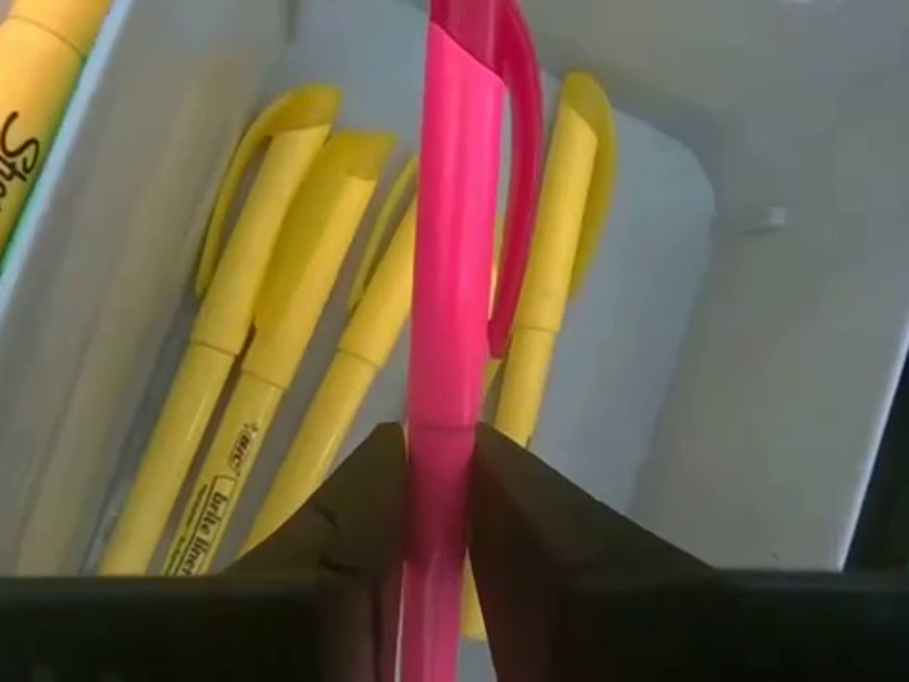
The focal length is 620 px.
<question>Test item: indicate whether the white bin located at (802, 211) is located left or right of the gripper.</question>
<answer>Right.</answer>
<question>How far to go forward till I'm level with the white bin located at (802, 211)? Measure in centimetres.</question>
<answer>4.2 centimetres.</answer>
<question>From the wrist camera's point of view, how high or low is the white bin located at (802, 211) relative to the gripper's aim? Measure in centimetres.</question>
<answer>3.6 centimetres up.</answer>
